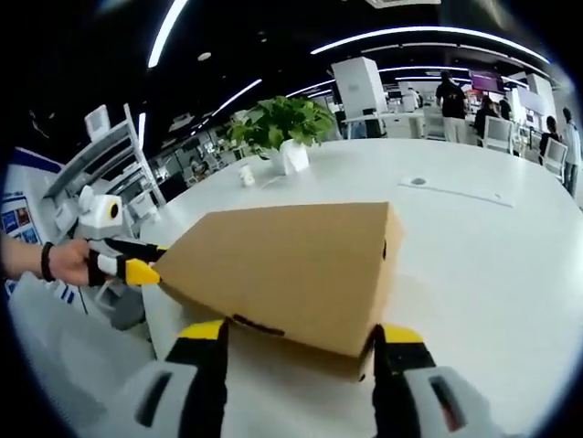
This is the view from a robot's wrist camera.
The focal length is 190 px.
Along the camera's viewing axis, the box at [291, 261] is 13.3cm out.
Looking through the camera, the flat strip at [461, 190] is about 29.9cm away.
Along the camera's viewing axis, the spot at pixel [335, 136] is 466.7cm out.
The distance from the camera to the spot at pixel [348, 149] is 83.7cm.
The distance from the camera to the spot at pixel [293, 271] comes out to 12.4cm.
